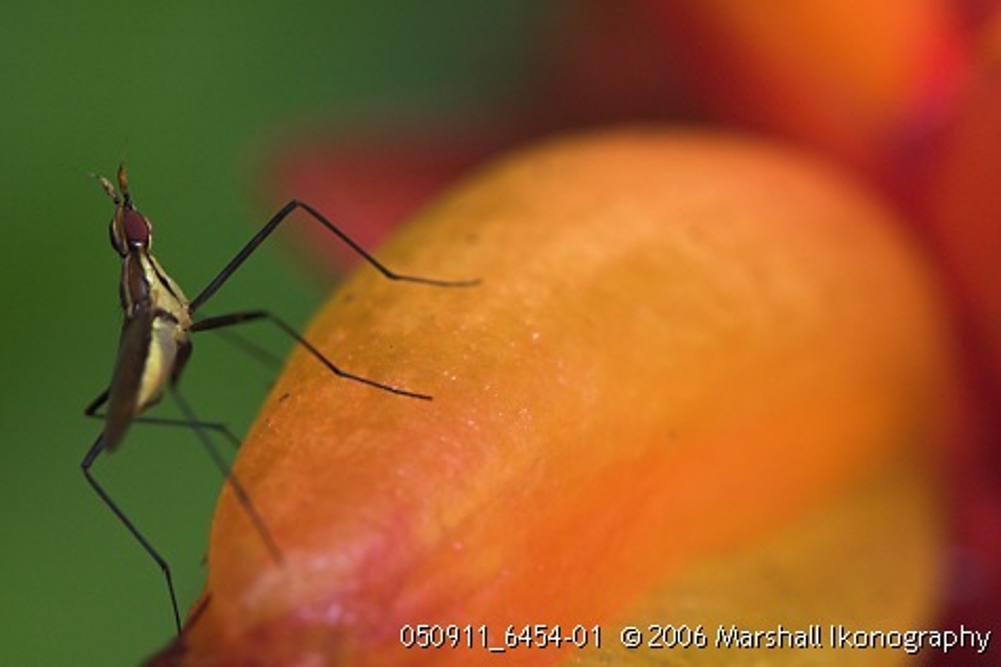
**Question:** Looking at the stilt-legged fly, how wide is it (centimeters)? Leave out the unit.
**Answer:** 1.0

